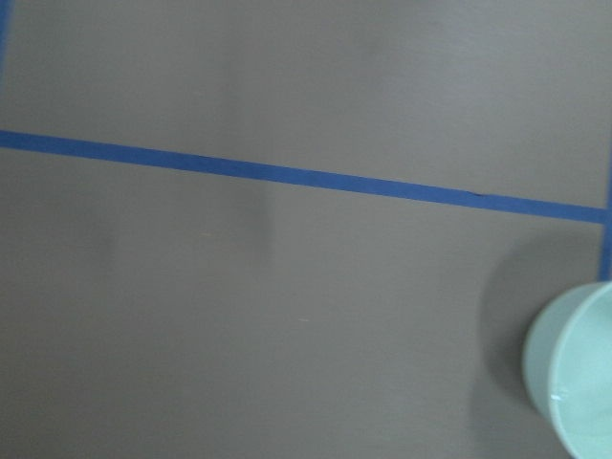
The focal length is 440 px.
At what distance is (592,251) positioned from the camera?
0.298 m

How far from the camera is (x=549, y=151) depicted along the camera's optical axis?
0.295 metres

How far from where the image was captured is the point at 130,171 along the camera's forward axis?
0.882 ft

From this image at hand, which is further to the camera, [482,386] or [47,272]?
[482,386]

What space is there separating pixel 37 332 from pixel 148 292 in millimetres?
68

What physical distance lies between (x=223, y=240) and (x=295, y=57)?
0.404 ft

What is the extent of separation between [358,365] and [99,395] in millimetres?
158

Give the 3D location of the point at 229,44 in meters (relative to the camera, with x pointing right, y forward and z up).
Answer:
(-0.048, 0.275, 0.116)

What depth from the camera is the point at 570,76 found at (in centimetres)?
29.7

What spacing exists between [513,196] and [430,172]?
5.8cm

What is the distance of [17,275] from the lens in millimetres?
262

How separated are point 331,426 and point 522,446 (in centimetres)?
12.9

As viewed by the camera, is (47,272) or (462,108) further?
(462,108)

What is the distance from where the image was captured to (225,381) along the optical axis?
27.4 cm

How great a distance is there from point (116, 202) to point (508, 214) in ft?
0.816

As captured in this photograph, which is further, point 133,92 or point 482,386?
point 482,386

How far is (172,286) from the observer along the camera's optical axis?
0.271m

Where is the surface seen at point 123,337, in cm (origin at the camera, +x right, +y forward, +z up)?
(-11.0, 26.8, -6.4)

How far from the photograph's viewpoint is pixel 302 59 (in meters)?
0.279

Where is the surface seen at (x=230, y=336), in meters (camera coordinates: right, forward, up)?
(-0.046, 0.274, -0.065)

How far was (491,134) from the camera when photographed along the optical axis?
0.291 meters
